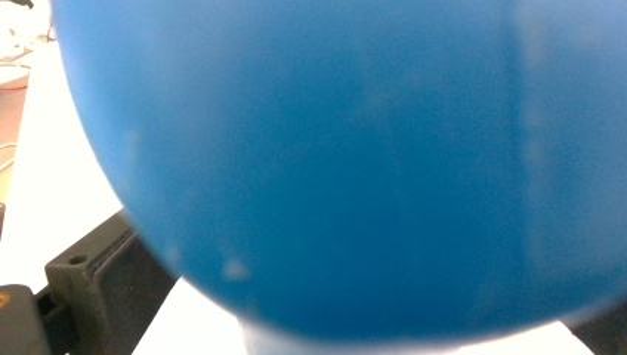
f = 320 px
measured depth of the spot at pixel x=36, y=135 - 29.7 centimeters.
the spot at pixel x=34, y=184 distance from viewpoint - 24.6 centimeters.
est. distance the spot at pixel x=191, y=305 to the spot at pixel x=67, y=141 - 22.1 centimeters.
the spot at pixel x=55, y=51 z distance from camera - 45.8 centimeters.
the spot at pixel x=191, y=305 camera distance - 16.7 centimeters.
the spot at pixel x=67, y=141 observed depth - 28.6 centimeters.
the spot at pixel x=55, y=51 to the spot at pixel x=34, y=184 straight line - 32.3 centimeters.
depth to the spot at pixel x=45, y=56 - 44.5 centimeters.
